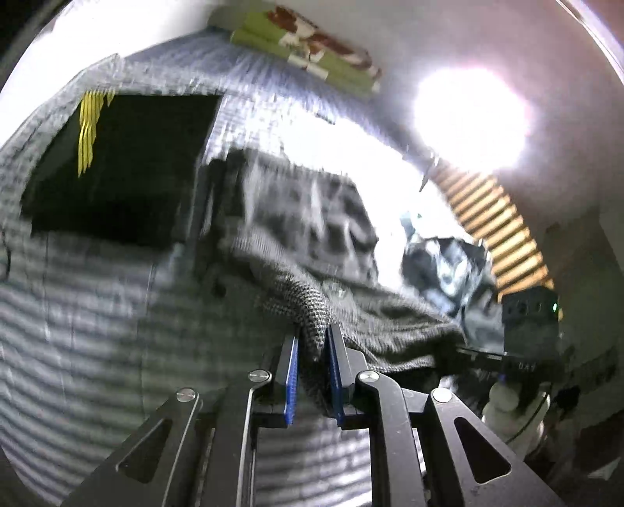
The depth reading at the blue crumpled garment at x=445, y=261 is 53.0cm.
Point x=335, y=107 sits 90.8cm from the camera.
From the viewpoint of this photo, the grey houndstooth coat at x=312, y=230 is 36.3cm away.
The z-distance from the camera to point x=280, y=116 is 58.6cm.
